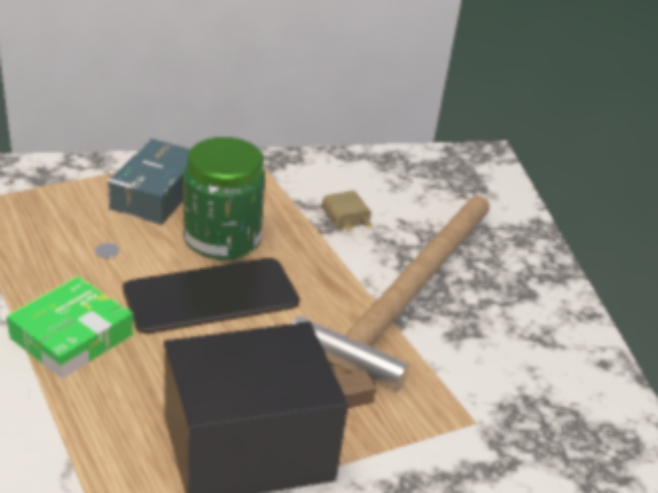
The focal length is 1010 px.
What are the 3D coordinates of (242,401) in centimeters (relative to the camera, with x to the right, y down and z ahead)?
(-6.3, 11.3, 73.0)

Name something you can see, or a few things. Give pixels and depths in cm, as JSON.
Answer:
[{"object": "hammer", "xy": [395, 300], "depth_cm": 94.9}, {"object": "box", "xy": [252, 411], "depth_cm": 72.3}]

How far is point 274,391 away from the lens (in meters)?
0.743

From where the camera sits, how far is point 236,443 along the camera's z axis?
729 mm

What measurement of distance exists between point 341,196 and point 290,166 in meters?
0.104

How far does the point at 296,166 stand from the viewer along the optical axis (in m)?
1.171

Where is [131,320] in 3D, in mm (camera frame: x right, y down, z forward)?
(-178, 66, 896)

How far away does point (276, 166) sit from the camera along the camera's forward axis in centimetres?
116.7

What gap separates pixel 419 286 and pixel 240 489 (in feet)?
1.001

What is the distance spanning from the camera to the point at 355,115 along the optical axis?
152.4 cm

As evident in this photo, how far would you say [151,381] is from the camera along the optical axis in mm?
863

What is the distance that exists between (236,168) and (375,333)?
0.206 meters

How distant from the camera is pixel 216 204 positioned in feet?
3.172

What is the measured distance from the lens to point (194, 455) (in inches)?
28.47

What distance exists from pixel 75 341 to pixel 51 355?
0.024 m
